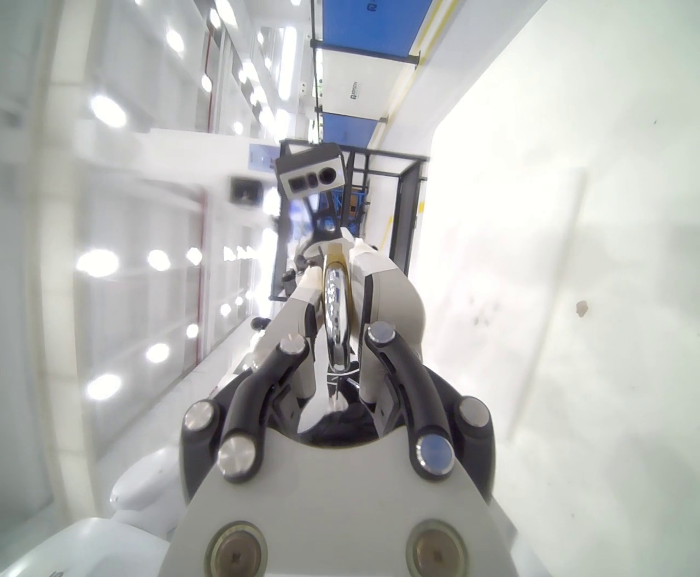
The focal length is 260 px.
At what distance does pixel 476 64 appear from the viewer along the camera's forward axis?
177.8cm

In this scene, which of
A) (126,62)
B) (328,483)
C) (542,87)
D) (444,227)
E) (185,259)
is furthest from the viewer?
(185,259)

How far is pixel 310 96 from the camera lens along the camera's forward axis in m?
4.888

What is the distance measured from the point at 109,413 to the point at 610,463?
4933 millimetres

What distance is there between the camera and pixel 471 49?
186.1 centimetres

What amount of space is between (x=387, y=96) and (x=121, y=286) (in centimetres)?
469.0

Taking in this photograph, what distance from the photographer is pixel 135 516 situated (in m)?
0.336

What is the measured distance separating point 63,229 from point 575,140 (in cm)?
400.6

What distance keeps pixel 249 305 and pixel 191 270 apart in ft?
5.967

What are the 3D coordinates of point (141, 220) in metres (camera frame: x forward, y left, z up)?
(3.641, 3.011, 0.826)

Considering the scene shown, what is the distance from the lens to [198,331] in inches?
204.97

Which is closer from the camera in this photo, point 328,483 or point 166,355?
point 328,483

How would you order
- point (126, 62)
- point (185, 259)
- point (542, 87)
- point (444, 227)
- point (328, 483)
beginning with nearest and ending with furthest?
point (328, 483) < point (542, 87) < point (444, 227) < point (126, 62) < point (185, 259)

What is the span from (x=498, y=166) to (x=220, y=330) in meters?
6.404

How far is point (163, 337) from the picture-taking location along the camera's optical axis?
428.9 centimetres

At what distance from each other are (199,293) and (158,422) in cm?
230.9

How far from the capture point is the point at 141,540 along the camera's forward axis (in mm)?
268

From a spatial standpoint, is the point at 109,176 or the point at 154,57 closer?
the point at 109,176

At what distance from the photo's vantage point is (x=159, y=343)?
4230 millimetres

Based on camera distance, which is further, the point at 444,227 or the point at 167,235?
the point at 167,235

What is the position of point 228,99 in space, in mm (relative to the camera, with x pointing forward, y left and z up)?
(4643, 2240, 3274)

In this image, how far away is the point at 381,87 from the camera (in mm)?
3718

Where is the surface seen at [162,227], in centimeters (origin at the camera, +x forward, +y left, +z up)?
(407.7, 300.0, 81.2)
